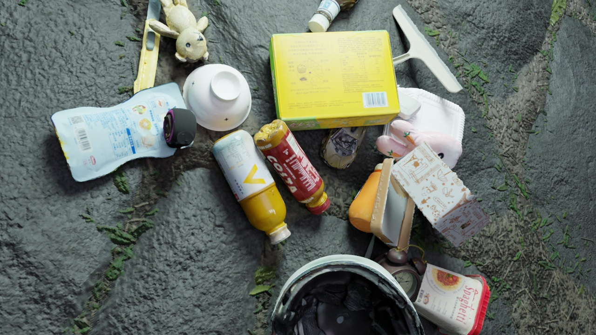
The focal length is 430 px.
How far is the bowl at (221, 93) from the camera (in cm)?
69.9
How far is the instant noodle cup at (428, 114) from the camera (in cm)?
86.6
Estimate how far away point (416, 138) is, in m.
0.78
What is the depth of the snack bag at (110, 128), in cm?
64.5
